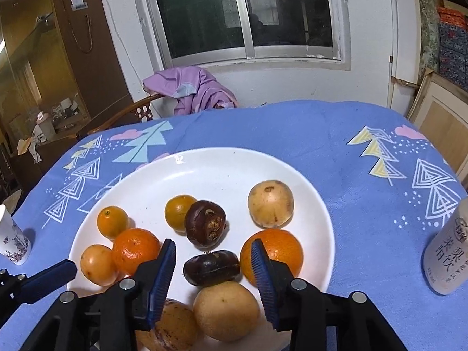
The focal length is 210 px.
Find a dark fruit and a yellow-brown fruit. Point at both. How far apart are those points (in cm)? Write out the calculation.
Dark fruit: pixel (211, 271), depth ≈ 13.5 cm
Yellow-brown fruit: pixel (226, 310), depth ≈ 11.9 cm
Difference in the image plane ≈ 2.4 cm
Depth difference = 13.5 − 11.9 = 1.6 cm
Distance = √(difference in the image plane² + depth difference²) = √(2.4² + 1.6²) = 2.9 cm
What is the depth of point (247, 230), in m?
0.20
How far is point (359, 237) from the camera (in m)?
0.17
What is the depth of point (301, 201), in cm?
19.0
